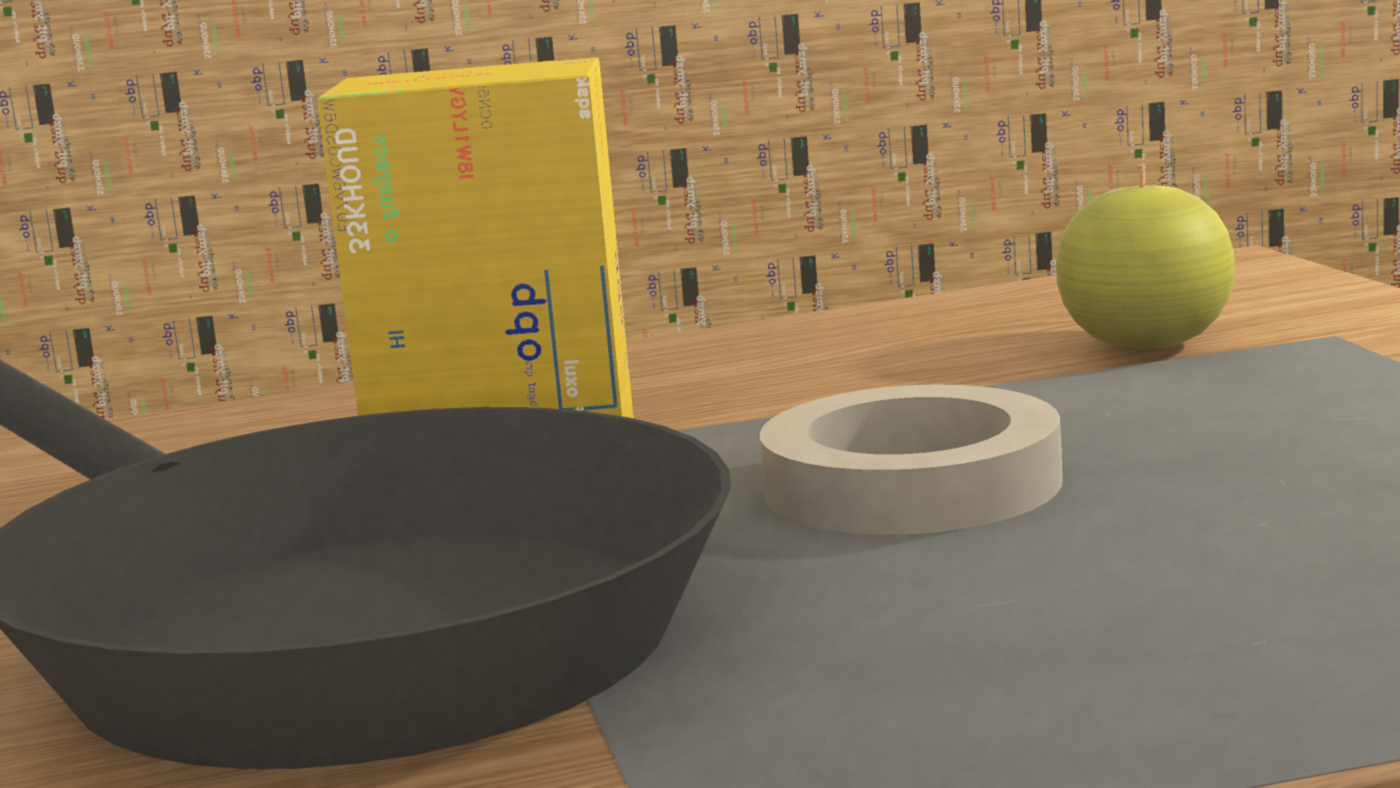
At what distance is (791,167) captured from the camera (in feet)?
12.868

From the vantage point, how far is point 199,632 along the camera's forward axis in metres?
0.715

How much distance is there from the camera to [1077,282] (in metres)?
0.959

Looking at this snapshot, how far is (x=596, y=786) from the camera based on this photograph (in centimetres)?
58.6

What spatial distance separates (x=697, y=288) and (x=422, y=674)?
3382 mm

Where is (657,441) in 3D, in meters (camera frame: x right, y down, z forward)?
(-0.015, 0.017, 0.754)

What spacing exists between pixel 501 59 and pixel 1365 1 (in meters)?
1.565

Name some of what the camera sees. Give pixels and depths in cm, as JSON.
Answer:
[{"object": "pan", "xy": [345, 572], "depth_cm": 76.2}]

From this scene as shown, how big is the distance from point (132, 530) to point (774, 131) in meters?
3.208

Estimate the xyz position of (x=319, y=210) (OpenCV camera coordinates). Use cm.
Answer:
(-67.9, -32.7, 387.0)

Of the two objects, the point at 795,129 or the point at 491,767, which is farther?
the point at 795,129

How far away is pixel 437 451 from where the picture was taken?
80.1 centimetres

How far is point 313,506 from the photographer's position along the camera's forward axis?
79.3 centimetres

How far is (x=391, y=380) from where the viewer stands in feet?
2.717

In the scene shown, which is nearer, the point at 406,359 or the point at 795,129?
the point at 406,359

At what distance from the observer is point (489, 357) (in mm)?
825

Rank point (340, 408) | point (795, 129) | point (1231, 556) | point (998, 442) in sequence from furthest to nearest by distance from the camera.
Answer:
point (795, 129) > point (340, 408) > point (998, 442) > point (1231, 556)

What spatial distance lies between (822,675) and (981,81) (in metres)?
3.363
